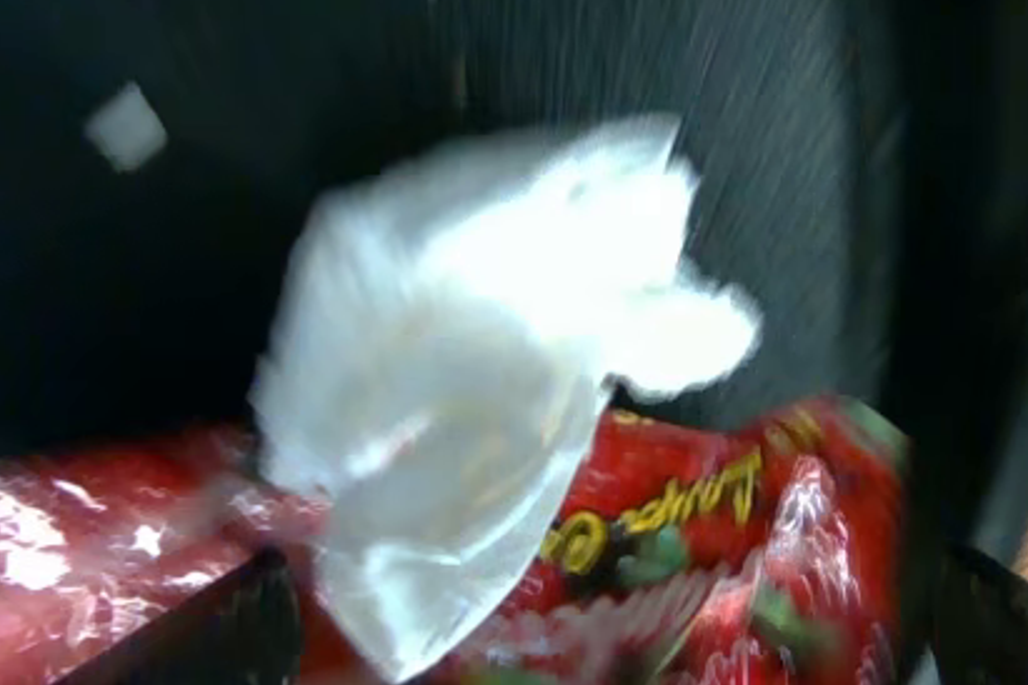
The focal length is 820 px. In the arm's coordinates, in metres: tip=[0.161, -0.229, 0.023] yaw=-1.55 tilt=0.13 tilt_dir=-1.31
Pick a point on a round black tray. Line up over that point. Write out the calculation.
Round black tray: at (196, 6)
Spot straight below the gripper: (609, 559)
Gap right in the image ≈ -0.046 m
Gap up in the image ≈ 0.063 m
Image right, in the arm's axes = (cos(yaw), sin(yaw)) = (cos(-1.55), sin(-1.55)) = (0.021, -1.000)
Image up, in the arm's axes = (-sin(yaw), cos(yaw)) = (1.000, 0.021)
Move = gap right × image right + gap up × image up = -0.046 × (0.021, -1.000) + 0.063 × (1.000, 0.021) = (0.062, 0.047) m
Target = tip + move = (0.161, -0.229) + (0.062, 0.047) = (0.223, -0.182) m
Distance to move = √(0.062² + 0.047²) = 0.078 m
Already lined up (within 0.02 m)? 0.078 ≥ 0.02, so no
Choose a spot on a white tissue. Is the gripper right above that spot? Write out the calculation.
White tissue: at (473, 406)
Spot straight below the gripper: (609, 559)
Gap right in the image ≈ -0.016 m
Gap up in the image ≈ 0.022 m
Image right, in the arm's axes = (cos(yaw), sin(yaw)) = (cos(-1.55), sin(-1.55)) = (0.021, -1.000)
Image up, in the arm's axes = (-sin(yaw), cos(yaw)) = (1.000, 0.021)
Move = gap right × image right + gap up × image up = -0.016 × (0.021, -1.000) + 0.022 × (1.000, 0.021) = (0.022, 0.016) m
Target = tip + move = (0.161, -0.229) + (0.022, 0.016) = (0.183, -0.213) m
Distance to move = √(0.022² + 0.016²) = 0.027 m
Lined up (within 0.02 m)? 0.027 ≥ 0.02, so no
